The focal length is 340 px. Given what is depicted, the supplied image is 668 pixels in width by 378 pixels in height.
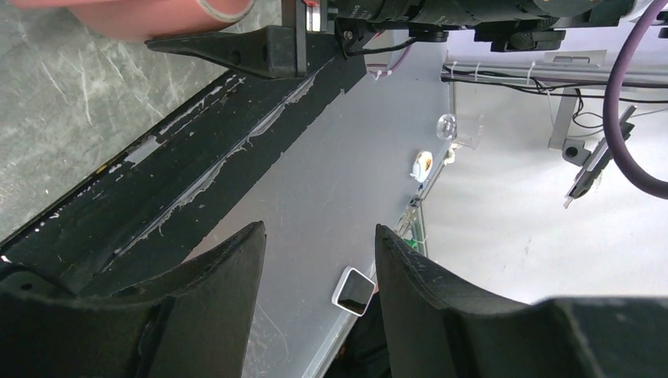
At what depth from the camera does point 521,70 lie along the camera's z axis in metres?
0.716

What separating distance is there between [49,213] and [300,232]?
1.000 feet

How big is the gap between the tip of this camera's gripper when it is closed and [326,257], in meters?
0.441

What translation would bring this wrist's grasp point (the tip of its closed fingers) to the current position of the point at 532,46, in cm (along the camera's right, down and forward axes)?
(13.8, -11.4, 7.4)

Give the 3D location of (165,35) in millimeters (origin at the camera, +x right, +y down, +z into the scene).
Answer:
(-98, -91, 197)

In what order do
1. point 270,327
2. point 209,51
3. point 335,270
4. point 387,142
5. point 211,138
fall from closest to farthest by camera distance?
point 209,51 → point 211,138 → point 270,327 → point 335,270 → point 387,142

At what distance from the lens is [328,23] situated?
0.163 metres

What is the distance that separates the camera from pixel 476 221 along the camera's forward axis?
1.474 meters

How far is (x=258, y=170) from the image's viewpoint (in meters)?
0.403

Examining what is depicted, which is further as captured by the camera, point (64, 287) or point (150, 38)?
point (64, 287)

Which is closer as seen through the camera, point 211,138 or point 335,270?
point 211,138

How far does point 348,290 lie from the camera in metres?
0.654

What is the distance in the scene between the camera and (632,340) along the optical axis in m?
0.031

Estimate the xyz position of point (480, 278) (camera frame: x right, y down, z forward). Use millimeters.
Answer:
(806, 476, 1845)

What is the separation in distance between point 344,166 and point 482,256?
137.8cm

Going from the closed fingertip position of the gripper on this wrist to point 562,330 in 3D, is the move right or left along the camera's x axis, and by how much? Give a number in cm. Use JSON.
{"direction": "right", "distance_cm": 2.9}

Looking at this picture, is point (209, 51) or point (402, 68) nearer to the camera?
point (209, 51)

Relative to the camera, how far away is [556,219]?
1.269 metres

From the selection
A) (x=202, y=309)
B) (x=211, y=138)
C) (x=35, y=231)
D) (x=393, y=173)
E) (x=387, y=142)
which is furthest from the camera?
(x=393, y=173)

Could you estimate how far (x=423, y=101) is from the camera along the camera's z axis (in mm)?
748

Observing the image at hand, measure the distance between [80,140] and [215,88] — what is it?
12.8cm

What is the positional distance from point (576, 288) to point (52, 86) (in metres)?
1.935

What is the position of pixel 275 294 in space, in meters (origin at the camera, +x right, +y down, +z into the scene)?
(-0.083, 0.149, 0.491)

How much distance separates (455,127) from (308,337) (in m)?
0.619

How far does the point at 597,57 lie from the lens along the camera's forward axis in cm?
66.7

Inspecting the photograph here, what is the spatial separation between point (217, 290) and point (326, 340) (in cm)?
62.4

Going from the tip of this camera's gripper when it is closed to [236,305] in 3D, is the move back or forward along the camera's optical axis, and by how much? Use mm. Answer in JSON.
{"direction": "back", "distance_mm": 44}
